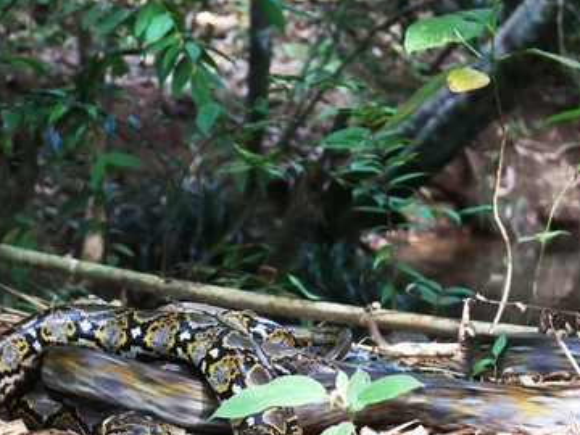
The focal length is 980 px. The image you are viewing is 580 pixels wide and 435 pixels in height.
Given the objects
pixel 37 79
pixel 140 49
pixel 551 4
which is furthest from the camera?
pixel 37 79

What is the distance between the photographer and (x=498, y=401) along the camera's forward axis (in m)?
2.66

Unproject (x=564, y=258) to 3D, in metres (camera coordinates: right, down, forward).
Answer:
(3.06, 0.46, 10.79)

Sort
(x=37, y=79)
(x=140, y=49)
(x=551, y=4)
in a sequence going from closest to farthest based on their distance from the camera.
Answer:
(x=140, y=49)
(x=551, y=4)
(x=37, y=79)

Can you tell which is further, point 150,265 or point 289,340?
point 150,265

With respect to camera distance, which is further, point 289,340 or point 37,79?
point 37,79

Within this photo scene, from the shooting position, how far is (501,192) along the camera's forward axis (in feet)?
39.5

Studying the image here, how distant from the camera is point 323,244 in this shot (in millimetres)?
8359

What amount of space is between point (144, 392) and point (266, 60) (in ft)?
18.0

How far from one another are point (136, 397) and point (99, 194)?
2.25 meters

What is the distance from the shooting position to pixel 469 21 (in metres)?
2.79

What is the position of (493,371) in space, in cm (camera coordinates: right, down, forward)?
(64, 49, 308)

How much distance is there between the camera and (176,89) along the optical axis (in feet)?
13.0

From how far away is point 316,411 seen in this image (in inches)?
107

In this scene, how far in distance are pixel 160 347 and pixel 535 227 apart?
9649 millimetres

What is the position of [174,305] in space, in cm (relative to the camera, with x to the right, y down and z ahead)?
(-40, 31, 345)

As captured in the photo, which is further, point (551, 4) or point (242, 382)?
point (551, 4)

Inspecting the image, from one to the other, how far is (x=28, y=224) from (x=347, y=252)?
3445mm

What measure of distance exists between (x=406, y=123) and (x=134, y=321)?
178 inches

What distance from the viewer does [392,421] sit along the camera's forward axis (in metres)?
2.71

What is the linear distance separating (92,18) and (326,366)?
205 cm

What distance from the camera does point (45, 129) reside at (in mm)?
4930

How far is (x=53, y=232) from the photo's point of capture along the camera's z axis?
863 centimetres
